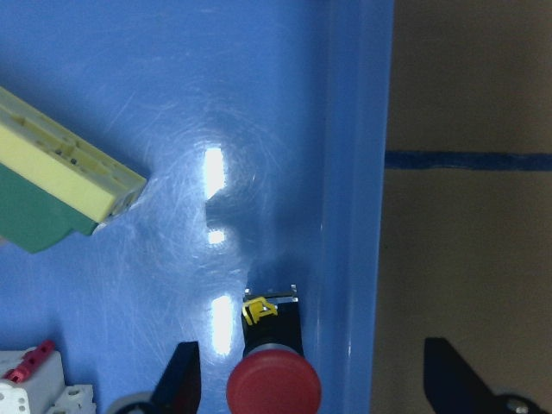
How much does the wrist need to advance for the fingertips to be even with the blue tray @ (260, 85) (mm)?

60 millimetres

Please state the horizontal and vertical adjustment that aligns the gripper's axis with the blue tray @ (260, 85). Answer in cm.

2 centimetres to the left; 11 centimetres up

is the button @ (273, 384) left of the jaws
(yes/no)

Yes

